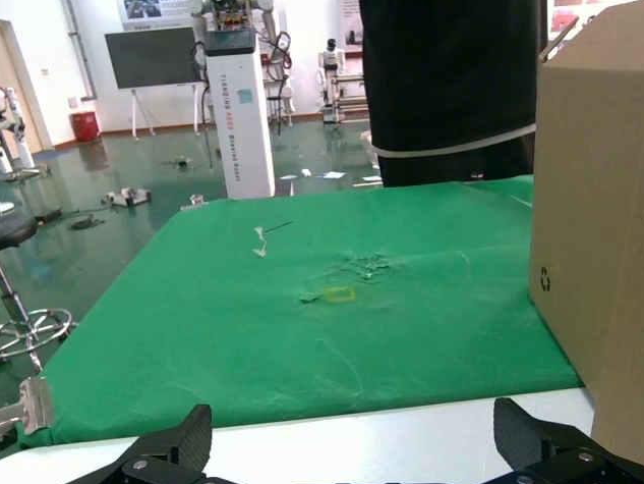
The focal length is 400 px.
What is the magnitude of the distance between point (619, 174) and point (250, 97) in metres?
2.570

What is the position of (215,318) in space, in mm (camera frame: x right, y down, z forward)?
(-117, 84, 439)

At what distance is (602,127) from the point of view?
0.807 ft

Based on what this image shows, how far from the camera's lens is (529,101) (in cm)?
75.0

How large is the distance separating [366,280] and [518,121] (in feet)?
1.676

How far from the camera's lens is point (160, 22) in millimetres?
5246

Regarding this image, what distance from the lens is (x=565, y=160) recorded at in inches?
11.90

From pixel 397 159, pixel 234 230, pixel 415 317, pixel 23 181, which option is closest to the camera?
pixel 415 317

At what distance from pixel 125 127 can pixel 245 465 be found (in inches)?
275.22

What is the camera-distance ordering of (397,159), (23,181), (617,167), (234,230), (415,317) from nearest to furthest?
(617,167) → (415,317) → (234,230) → (397,159) → (23,181)

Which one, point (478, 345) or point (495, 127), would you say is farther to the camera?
point (495, 127)

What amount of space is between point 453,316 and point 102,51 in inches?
262.62

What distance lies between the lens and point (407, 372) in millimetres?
344

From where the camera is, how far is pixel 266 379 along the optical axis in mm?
350

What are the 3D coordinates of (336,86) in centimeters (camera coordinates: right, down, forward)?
(19.1, -209.9, 536.6)

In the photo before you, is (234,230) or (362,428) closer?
(362,428)

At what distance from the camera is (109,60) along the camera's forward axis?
5.564 m

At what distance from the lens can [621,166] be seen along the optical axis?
0.229 meters

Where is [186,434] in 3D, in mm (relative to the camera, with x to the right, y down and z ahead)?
(-43, 61, 127)

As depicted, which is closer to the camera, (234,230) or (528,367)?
(528,367)

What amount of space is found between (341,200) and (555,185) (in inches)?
17.67

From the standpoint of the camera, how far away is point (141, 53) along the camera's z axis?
18.111ft

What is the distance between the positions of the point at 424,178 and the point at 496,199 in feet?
0.621
